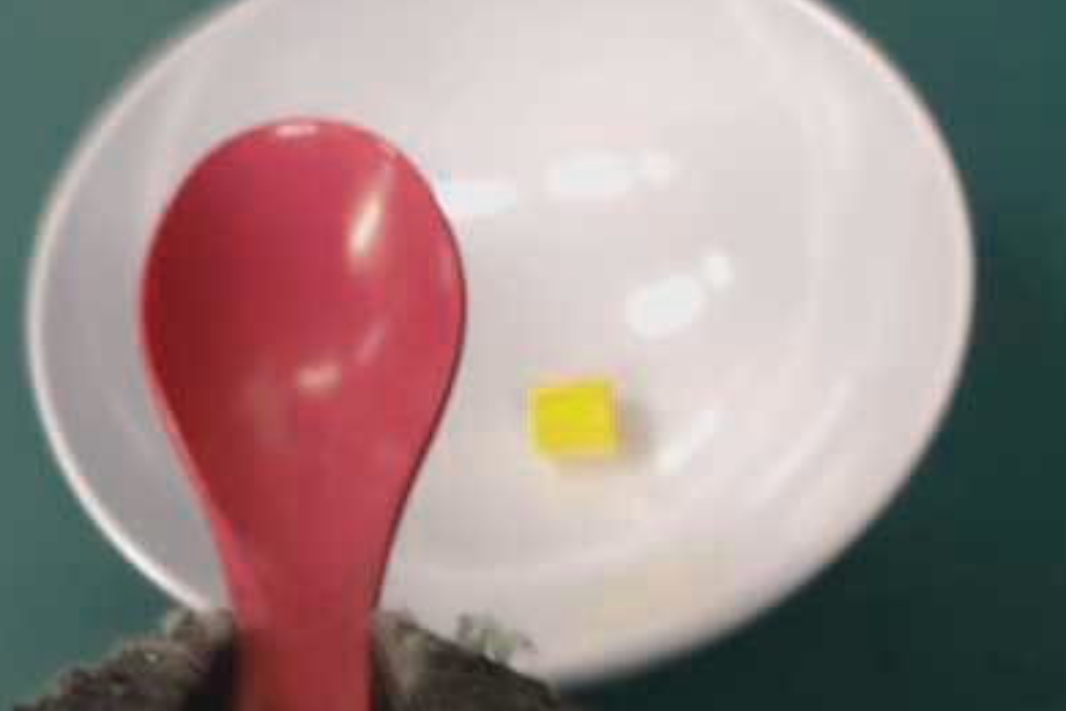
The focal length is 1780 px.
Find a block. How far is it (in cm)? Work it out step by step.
Position in the image: (569, 414)
Edge pixels: (531, 424), (618, 419)
Apparent size = sqrt((618 - 531)^2 + (424 - 419)^2) = 87 px
True size: about 1.7 cm
Distance = focal length * true size / apparent size = 1780 * 1.7 / 87 = 34.8 cm
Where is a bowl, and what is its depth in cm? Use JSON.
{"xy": [777, 236], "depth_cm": 33.2}
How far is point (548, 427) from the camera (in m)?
0.34
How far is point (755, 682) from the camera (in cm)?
33.0
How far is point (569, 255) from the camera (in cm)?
36.1
